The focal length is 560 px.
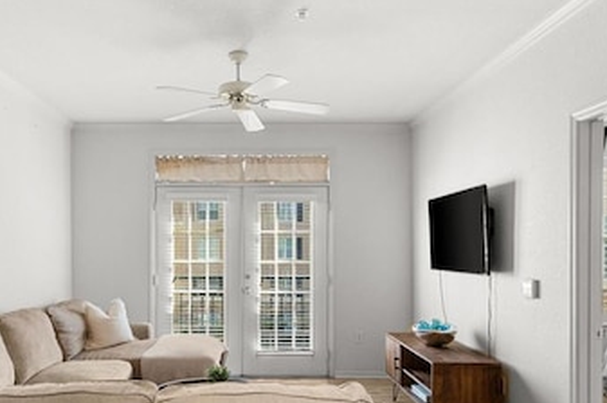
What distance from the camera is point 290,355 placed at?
235 inches

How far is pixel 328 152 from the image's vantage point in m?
6.16

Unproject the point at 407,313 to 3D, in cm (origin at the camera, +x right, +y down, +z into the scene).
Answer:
(110, 123, 615)

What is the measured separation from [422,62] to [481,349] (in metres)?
2.19

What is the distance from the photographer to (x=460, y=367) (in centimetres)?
384

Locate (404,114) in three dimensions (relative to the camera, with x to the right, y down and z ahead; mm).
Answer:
(974, -851, 5873)

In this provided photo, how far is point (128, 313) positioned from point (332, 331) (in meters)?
2.20

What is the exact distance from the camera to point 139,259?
581 centimetres

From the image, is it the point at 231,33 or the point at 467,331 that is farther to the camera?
the point at 467,331

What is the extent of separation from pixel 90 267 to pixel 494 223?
397 cm

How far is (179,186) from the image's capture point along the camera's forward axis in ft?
19.5

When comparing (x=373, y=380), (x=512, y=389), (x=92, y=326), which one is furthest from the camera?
(x=373, y=380)

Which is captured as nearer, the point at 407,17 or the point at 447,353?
the point at 407,17

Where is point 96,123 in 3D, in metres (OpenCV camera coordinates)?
(-2.22, -0.84, 5.84)

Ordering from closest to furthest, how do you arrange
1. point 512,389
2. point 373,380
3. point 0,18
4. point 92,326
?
1. point 0,18
2. point 512,389
3. point 92,326
4. point 373,380

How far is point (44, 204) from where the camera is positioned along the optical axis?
5.01 metres

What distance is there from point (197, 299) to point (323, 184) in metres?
1.85

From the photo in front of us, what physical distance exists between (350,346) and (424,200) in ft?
5.64

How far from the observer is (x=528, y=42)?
3.83 m

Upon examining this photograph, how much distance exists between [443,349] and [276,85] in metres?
2.35

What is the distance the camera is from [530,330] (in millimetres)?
3661

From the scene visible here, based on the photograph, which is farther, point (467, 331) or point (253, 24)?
point (467, 331)

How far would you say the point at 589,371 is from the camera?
3.20m
